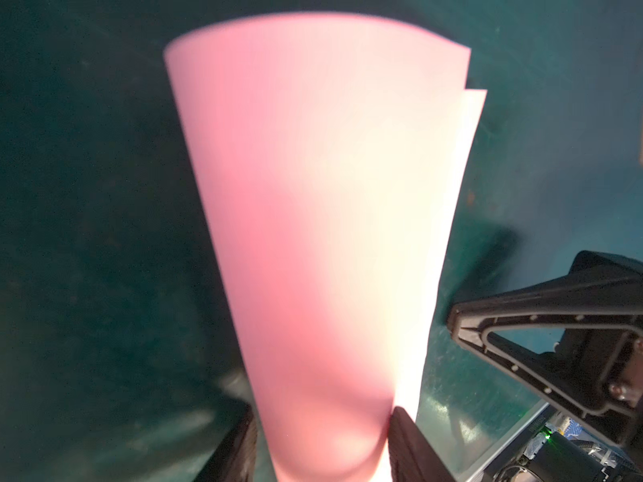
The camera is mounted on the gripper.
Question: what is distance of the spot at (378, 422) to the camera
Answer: 3.3 in

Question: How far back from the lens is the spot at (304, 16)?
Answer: 2.5 in

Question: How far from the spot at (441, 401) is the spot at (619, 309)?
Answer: 4.2 in

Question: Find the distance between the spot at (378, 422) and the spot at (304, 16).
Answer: 4.2 in

